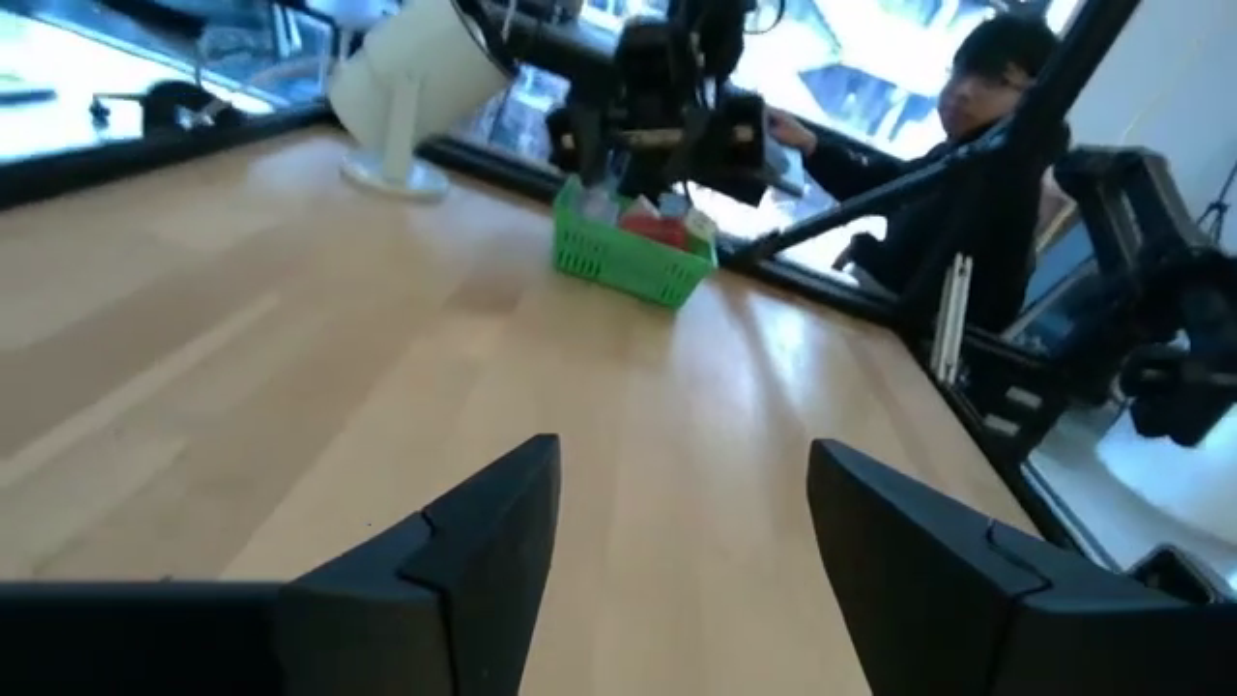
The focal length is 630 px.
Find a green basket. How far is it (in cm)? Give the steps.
Pixel: (604, 254)
Edges: (555, 218), (694, 286)
Size in the image = √((694 - 555)² + (286 - 218)²) = 155 px
Physical size ≈ 13.8 cm
Depth = focal length × physical size / size in the image = 630 × 13.8 / 155 = 56.1 cm
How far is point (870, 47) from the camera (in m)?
3.158
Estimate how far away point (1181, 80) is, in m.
2.344
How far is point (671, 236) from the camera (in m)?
0.579
